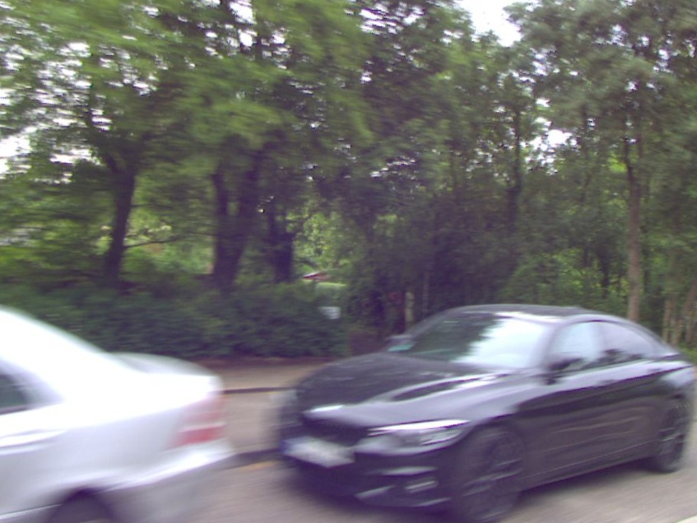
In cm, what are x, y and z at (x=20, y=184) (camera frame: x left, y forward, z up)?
(729, 1768, 167)

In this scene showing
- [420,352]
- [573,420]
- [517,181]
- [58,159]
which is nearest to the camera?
[573,420]

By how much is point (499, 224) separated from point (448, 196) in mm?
1805

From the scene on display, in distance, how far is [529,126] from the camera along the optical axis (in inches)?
904

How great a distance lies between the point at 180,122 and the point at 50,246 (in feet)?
20.4

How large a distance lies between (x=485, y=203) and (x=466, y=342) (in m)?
16.7

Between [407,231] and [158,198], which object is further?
[407,231]

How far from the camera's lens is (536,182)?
2659cm

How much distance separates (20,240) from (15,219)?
427mm

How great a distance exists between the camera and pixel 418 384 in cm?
556

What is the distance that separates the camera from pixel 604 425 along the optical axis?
651 cm

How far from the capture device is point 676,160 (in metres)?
16.8

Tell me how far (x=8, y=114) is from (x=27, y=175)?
473cm

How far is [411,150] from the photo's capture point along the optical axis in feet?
56.9

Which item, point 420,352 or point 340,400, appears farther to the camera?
point 420,352

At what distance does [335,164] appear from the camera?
15.5 m

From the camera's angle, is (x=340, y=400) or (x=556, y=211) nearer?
(x=340, y=400)

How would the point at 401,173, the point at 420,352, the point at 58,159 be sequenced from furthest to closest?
the point at 401,173, the point at 58,159, the point at 420,352

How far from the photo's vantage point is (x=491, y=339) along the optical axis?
7.87 m

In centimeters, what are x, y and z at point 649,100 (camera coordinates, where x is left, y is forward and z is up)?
(-582, 1668, 299)

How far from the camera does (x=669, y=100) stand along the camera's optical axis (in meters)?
17.7

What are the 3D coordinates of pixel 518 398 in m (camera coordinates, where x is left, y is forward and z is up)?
(-1.16, 5.72, -0.91)

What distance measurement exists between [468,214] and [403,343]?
19.3 meters
